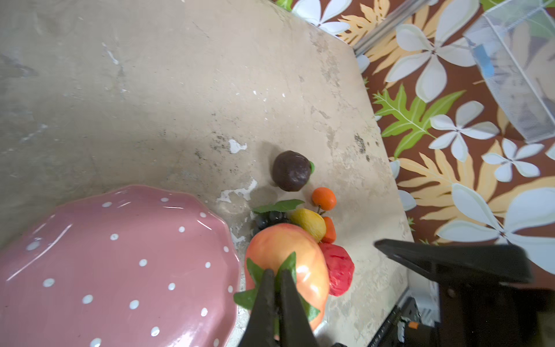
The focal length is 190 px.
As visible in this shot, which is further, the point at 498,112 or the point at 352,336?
the point at 498,112

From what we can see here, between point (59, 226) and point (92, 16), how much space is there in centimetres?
22.1

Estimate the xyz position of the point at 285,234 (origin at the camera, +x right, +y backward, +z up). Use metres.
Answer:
(0.005, -0.113, -0.034)

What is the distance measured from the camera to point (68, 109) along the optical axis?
190 mm

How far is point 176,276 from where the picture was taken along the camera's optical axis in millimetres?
201

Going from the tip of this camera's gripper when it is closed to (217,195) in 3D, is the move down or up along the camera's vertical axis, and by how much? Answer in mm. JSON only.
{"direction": "up", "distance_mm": 21}

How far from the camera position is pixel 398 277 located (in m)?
0.492

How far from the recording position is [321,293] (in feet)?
0.342

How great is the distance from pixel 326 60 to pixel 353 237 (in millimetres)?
442

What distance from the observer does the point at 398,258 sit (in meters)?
0.149

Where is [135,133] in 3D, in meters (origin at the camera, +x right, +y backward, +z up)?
(-0.159, -0.219, 0.040)

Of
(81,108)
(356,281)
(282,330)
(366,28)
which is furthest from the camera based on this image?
(366,28)

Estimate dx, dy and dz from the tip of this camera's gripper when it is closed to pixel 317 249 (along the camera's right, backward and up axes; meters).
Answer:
(0.024, -0.020, 0.007)

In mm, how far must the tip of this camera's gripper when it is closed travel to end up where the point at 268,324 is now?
32

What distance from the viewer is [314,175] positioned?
0.390 metres

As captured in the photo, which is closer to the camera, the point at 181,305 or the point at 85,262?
the point at 85,262

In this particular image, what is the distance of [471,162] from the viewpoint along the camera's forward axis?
0.539m

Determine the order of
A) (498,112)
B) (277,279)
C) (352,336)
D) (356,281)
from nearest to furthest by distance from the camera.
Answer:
(277,279), (352,336), (356,281), (498,112)

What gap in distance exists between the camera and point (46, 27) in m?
0.195

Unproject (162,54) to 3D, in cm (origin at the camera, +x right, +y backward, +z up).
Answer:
(-15.2, -26.1, 14.6)

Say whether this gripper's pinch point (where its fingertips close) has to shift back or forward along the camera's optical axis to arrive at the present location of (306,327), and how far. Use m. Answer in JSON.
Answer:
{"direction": "back", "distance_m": 0.033}

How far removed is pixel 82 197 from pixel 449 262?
0.297 m

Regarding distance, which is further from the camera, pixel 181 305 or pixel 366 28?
pixel 366 28

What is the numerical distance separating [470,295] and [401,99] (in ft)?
2.165

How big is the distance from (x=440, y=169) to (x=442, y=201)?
0.090 meters

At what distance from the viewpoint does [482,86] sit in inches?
20.07

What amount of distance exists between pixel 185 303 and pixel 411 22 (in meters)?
0.882
